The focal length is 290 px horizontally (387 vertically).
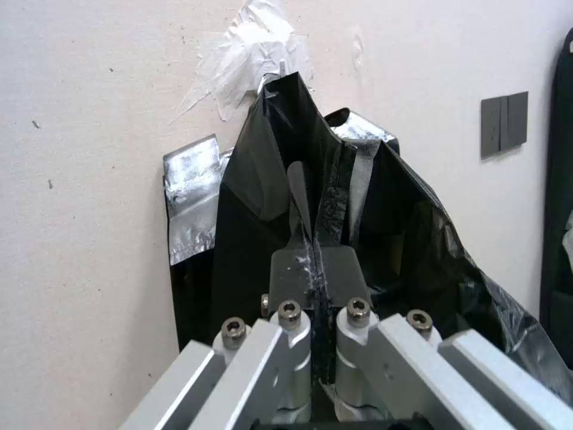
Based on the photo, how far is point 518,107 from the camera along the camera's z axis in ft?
2.156

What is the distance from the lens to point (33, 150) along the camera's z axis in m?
0.262

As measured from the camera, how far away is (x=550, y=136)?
2.414 ft

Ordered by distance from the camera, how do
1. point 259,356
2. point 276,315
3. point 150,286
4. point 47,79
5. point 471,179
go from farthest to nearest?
point 471,179 → point 150,286 → point 47,79 → point 276,315 → point 259,356

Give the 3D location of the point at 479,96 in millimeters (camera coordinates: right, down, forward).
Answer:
(383, -185, 581)

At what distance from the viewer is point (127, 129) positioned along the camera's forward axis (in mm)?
297

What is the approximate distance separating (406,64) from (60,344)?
53.9 centimetres

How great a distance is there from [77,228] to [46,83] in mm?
102

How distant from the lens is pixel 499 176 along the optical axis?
0.655 metres

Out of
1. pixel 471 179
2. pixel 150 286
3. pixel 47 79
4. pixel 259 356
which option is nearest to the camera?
pixel 259 356

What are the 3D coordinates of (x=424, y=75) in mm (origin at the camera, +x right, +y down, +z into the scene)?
(235, -185, 498)

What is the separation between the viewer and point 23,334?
0.275 m

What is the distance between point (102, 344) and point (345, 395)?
0.302 meters

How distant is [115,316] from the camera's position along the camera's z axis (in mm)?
311

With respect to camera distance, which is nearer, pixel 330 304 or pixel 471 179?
pixel 330 304

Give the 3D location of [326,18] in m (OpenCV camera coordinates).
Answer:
(0.053, -0.205, 0.395)

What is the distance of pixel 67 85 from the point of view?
269 millimetres

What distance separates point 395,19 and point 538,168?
1.862ft

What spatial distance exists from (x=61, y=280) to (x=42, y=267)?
0.060 ft

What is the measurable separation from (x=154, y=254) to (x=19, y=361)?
0.449 feet

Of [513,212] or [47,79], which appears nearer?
[47,79]

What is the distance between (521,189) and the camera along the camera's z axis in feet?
2.339

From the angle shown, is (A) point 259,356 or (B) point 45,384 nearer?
(A) point 259,356
